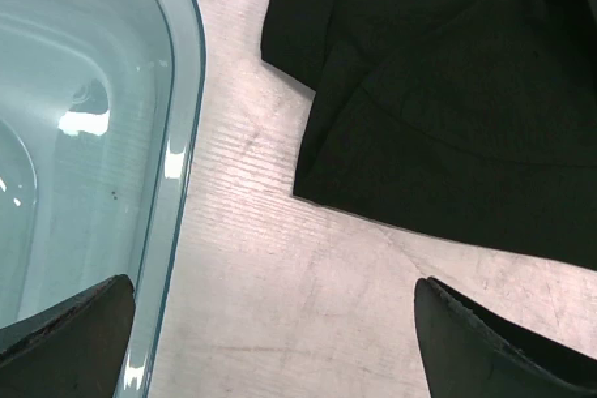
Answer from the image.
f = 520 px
Euclidean distance to the cloth at x=506, y=65 from fingertips (centimeters)	22.3
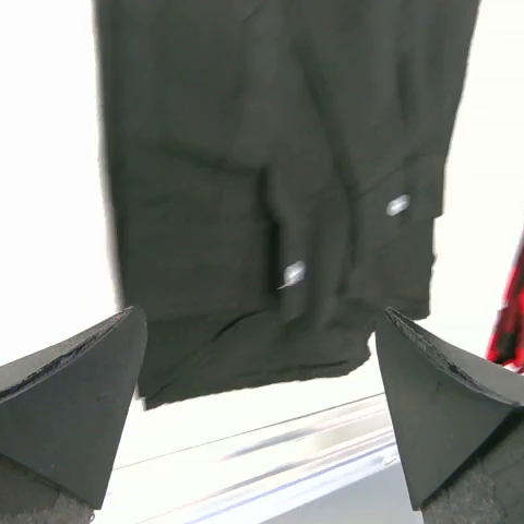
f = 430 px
Euclidean distance to the cloth at x=280, y=130 from fingertips (centimeters)	12.0
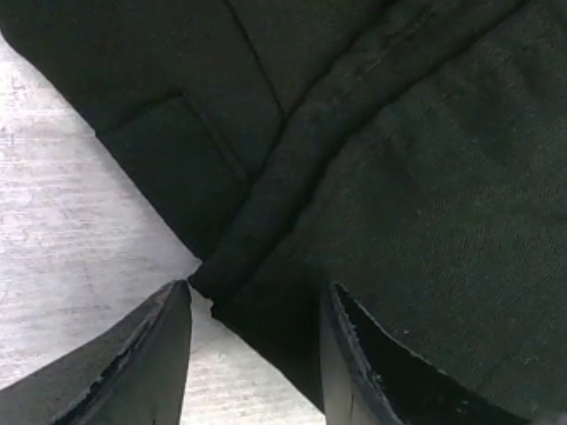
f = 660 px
Euclidean distance to the cloth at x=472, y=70 from fingertips (centimeters)	7.4
